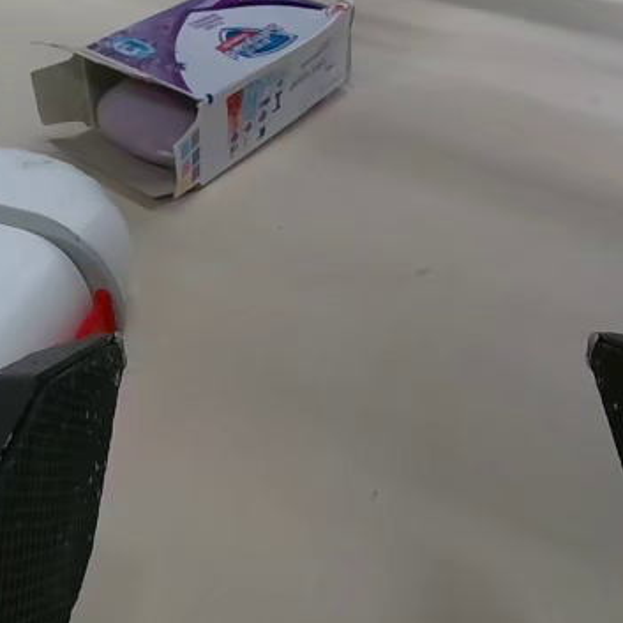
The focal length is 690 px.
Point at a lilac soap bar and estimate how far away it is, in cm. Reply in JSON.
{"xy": [143, 117], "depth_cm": 22.4}
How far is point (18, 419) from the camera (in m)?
0.068
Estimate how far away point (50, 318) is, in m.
0.152
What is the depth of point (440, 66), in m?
0.337
